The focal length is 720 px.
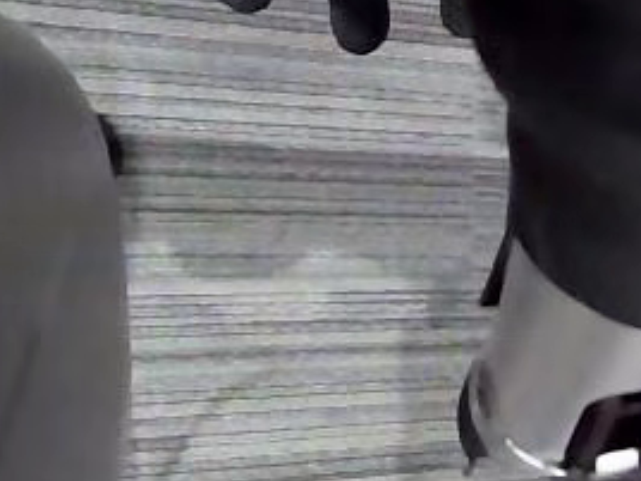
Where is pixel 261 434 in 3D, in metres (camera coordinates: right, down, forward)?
(-0.043, 0.155, 0.636)

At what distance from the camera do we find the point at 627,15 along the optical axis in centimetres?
6.7

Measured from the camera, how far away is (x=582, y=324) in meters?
0.10

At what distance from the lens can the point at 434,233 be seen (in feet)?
2.06

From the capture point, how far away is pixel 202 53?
0.58m

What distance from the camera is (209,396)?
62.4 cm

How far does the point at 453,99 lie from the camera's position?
1.996ft

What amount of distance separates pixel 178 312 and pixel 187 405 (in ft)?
0.25

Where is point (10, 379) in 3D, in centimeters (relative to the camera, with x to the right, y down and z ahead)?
(-7.1, 3.1, 19.1)

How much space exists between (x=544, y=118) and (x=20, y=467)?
0.16m

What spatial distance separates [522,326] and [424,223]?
517mm

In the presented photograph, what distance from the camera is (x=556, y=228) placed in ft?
0.30

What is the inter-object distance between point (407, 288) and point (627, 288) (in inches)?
21.47

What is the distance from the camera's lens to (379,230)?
0.62 meters

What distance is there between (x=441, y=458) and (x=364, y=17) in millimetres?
541

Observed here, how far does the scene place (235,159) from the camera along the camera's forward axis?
594 mm

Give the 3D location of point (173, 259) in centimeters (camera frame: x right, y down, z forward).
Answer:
(-11.2, 1.2, 60.1)

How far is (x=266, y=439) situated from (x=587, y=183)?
1.918 ft
